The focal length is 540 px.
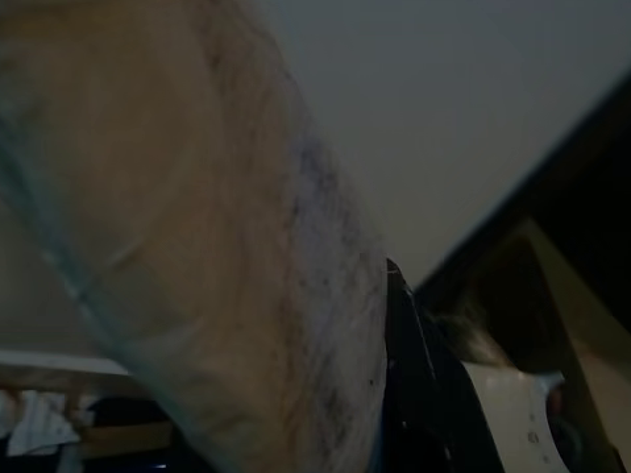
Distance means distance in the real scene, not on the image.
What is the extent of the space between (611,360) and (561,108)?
0.718 meters

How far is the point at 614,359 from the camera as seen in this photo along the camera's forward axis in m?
0.926

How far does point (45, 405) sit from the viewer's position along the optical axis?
2.174ft

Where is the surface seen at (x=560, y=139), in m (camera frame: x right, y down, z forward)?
(0.164, -0.066, 0.366)

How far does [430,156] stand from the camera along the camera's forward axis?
1.225ft

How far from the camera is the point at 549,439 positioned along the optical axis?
76.0cm

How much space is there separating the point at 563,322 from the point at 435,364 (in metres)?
0.866

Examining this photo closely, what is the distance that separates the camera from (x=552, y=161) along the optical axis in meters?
0.382

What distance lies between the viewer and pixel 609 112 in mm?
349

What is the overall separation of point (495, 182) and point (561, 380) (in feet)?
1.759

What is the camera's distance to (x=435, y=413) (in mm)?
67

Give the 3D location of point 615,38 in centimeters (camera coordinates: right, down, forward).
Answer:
(17.0, -11.2, 30.7)

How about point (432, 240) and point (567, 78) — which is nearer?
point (567, 78)

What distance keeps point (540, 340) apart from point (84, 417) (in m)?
0.680

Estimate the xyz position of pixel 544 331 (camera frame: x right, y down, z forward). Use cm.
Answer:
(35.6, 14.7, 86.4)

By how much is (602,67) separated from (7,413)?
709 mm

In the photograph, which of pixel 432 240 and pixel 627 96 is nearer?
pixel 627 96

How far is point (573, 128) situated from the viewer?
0.358 m

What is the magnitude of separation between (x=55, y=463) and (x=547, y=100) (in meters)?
0.667

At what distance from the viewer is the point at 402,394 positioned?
0.068 metres
